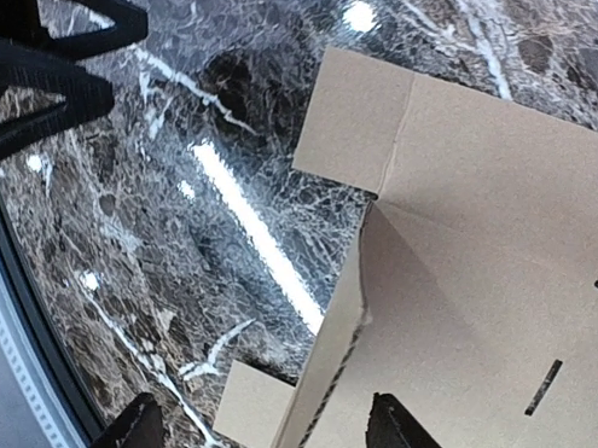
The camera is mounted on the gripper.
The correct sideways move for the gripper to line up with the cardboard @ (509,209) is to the right.
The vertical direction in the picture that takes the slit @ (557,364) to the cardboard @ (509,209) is up.
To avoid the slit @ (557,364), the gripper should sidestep left.
